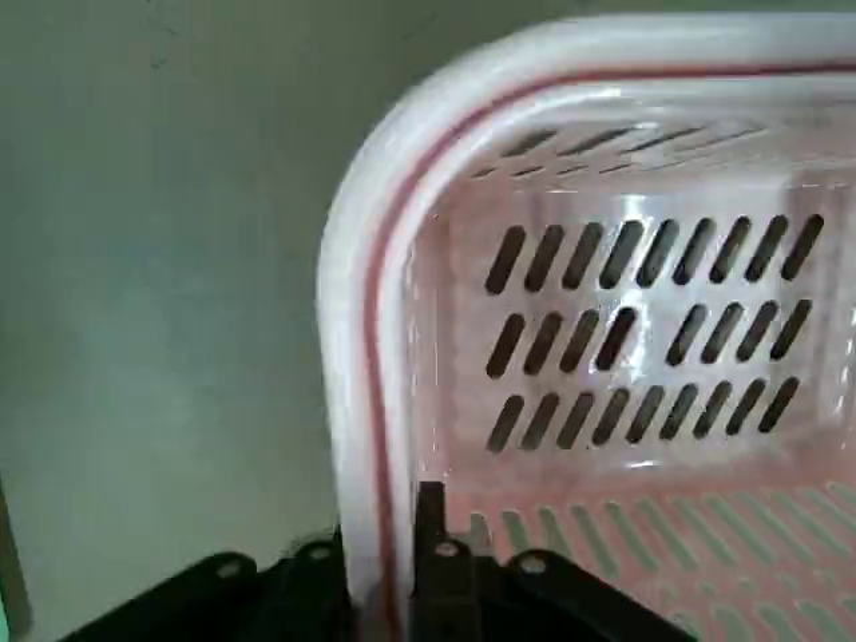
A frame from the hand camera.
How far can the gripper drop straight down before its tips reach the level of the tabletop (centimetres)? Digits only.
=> 12.5
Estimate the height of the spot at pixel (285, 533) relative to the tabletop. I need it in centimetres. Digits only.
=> 0.0
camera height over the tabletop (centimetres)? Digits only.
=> 26.2
